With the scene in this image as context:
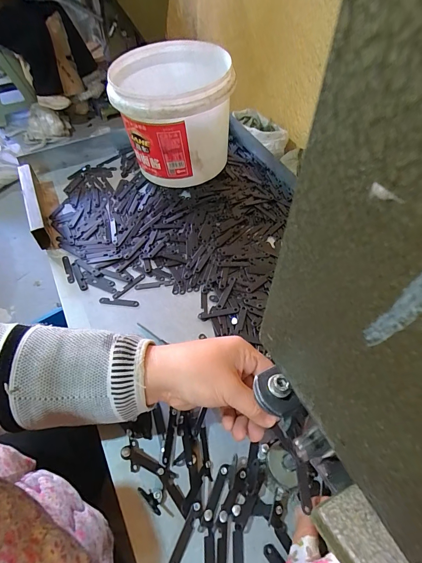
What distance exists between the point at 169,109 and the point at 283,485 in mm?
456

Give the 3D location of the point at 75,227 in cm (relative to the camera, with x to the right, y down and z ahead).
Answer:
(-21.0, -8.3, 50.5)

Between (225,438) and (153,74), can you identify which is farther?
(153,74)

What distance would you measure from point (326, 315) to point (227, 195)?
19.13 inches

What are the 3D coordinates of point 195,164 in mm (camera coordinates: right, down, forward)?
(-25, -187, 522)

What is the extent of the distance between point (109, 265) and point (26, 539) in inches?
12.03

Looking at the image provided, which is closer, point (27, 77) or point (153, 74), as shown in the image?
point (153, 74)

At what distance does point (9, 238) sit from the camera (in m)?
1.57

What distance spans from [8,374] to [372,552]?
0.27 meters

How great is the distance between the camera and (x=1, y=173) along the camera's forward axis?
1729 mm

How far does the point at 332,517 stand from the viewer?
5.88 inches

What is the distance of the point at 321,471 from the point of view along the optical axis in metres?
0.20

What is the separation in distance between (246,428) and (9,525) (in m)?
0.19

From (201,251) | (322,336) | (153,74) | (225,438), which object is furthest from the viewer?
(153,74)

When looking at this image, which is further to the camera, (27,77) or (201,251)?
(27,77)

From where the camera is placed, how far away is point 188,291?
0.43 meters

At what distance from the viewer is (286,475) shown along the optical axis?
30.0 centimetres

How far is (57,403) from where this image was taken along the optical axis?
0.27 m

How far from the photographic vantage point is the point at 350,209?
0.06 m

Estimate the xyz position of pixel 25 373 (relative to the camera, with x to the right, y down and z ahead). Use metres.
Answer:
(-0.153, 0.076, 0.268)

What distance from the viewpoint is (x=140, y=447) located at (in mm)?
323

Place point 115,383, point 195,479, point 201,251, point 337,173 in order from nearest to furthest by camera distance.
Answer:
point 337,173 < point 115,383 < point 195,479 < point 201,251

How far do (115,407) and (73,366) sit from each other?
0.162ft
